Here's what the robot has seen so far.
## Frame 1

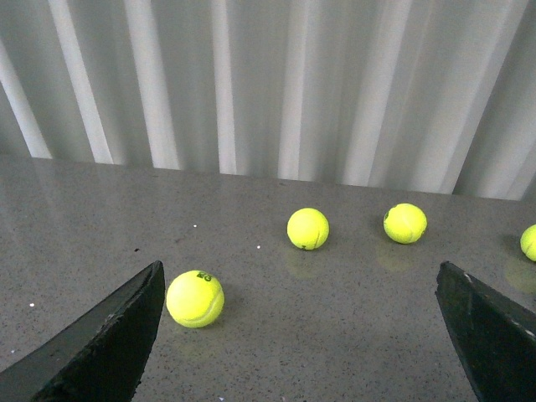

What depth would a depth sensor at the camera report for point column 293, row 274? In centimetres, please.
About 49.7 cm.
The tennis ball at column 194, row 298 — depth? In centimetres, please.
About 38.0 cm.
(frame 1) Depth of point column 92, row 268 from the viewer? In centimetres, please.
About 48.3 cm.
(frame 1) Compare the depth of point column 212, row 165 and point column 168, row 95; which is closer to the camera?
Point column 168, row 95.
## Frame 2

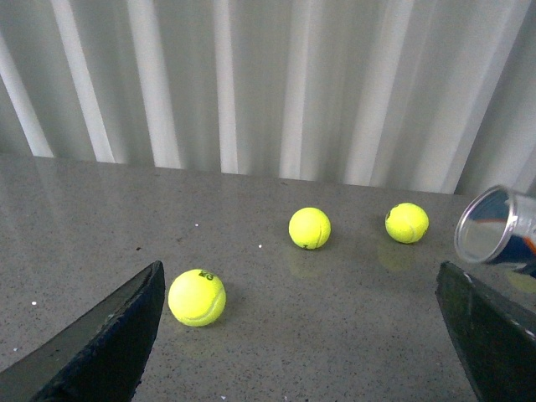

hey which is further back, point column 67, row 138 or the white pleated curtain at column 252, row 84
Point column 67, row 138.
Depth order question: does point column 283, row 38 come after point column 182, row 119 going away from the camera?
No.
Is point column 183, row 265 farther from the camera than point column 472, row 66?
No.
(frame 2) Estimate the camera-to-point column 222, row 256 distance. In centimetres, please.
About 52.3 cm.
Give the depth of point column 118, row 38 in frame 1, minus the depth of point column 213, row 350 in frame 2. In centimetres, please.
26.4 cm.
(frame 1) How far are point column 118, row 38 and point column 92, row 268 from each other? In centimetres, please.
About 45.0 cm.
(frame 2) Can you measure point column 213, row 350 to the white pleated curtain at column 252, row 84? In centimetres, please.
About 49.6 cm.
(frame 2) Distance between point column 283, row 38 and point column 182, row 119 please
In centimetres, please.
About 26.8 cm.
